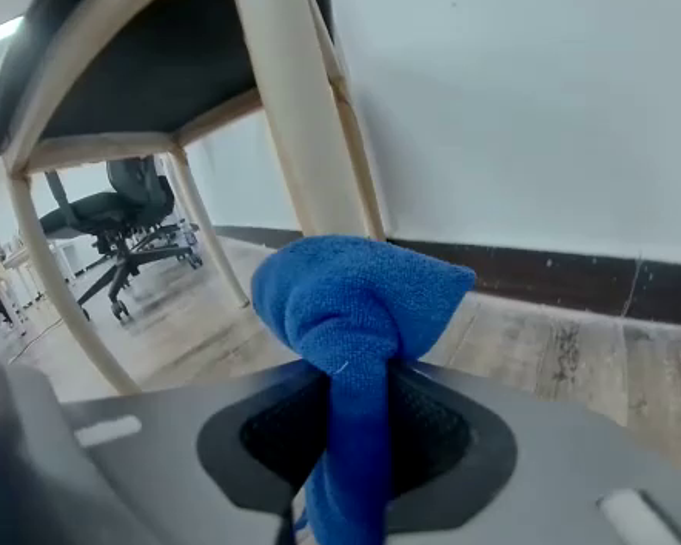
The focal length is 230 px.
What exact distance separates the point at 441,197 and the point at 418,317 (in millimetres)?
277

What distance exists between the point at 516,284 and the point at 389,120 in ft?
1.017

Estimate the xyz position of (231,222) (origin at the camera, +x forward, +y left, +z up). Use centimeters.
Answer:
(118.6, 58.7, 25.9)

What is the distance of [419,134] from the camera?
0.929ft

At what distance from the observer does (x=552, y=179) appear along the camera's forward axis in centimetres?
19.0

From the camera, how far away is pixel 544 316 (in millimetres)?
251

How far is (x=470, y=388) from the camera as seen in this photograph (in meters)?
0.071

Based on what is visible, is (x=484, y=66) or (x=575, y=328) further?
(x=575, y=328)

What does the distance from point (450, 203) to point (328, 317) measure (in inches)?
11.51

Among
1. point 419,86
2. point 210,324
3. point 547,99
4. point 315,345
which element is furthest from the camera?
point 210,324

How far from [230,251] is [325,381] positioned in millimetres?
1116

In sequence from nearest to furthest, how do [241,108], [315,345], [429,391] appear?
[429,391]
[315,345]
[241,108]

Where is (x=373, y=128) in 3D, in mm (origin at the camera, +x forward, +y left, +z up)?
(330, -50, 232)

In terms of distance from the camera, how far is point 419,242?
1.233 ft

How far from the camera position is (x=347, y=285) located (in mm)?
94

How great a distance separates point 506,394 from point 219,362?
426 millimetres

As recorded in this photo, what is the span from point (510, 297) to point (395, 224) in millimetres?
227

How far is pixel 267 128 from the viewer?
54.5 cm

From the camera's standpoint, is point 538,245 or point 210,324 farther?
point 210,324

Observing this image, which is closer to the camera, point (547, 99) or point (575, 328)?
point (547, 99)

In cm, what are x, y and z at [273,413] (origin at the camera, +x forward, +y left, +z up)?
(6.8, 2.1, -4.4)

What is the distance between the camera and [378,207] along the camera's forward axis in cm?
39.0

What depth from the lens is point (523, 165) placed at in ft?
0.681
